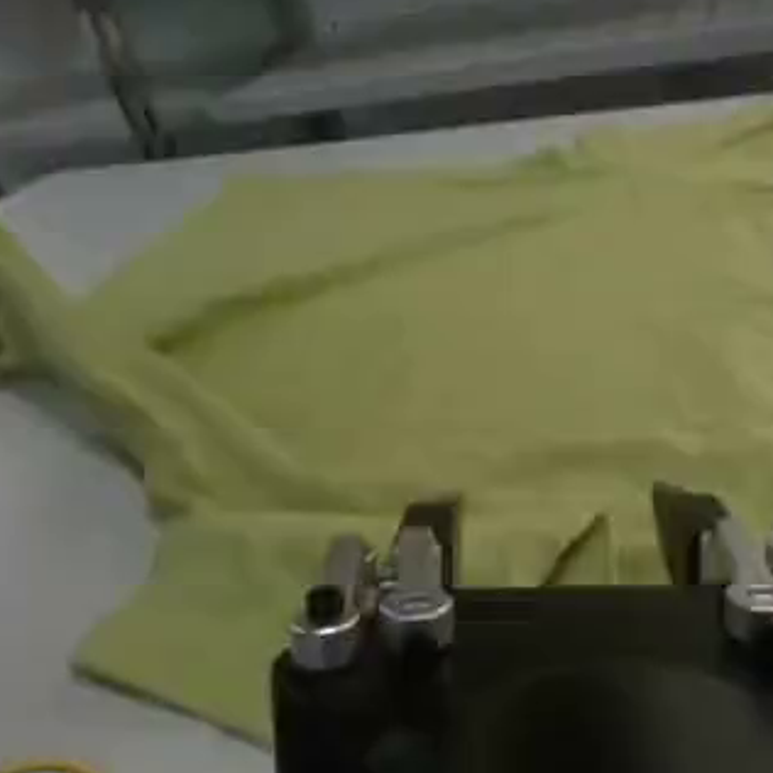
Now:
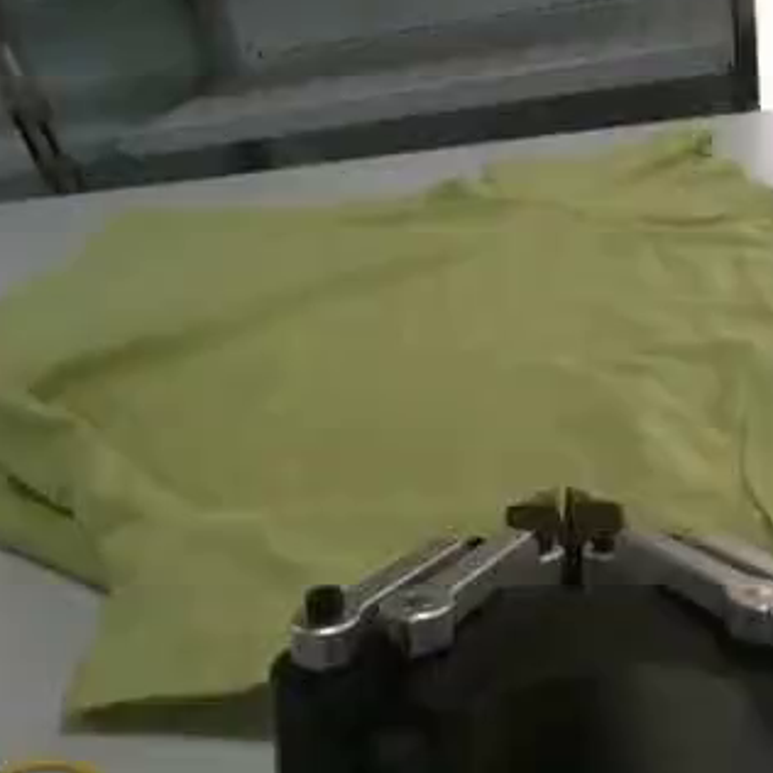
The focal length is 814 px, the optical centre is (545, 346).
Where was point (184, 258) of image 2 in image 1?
[299, 217]
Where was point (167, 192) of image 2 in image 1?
[270, 157]
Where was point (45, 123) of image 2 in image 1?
[140, 91]
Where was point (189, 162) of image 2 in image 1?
[267, 131]
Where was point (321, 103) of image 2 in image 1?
[398, 76]
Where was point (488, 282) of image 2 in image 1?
[584, 241]
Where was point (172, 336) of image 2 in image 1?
[301, 284]
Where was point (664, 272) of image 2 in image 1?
[747, 235]
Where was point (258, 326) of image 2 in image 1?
[376, 277]
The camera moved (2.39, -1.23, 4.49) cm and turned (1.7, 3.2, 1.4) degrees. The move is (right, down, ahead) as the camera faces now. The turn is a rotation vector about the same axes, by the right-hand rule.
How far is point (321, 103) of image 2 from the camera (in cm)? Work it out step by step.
Match in image 1: (398, 76)
Lens distortion: small
Corrected for the turn = (398, 76) rotated by (-1.7, -3.2, -1.4) degrees = (346, 104)
Shift in x = 346 - 321 = 25 px
Pixels from centre = 346 - 545 = -199 px
Depth = (focal length * move right - pixels from centre * move ahead) / shift = (814 * 2.39 - (-199) * 4.49) / 25 = (1945.46 - (-893.51)) / 25 = 2838.97 / 25 = 113.6 cm
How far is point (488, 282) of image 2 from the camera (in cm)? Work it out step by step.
Match in image 1: (584, 241)
Lens distortion: small
Corrected for the turn = (584, 241) rotated by (-1.7, -3.2, -1.4) degrees = (536, 265)
Shift in x = 536 - 488 = 48 px
Pixels from centre = 536 - 545 = -9 px
Depth = (focal length * move right - pixels from centre * move ahead) / shift = (814 * 2.39 - (-9) * 4.49) / 48 = (1945.46 - (-40.41)) / 48 = 1985.87 / 48 = 41.4 cm
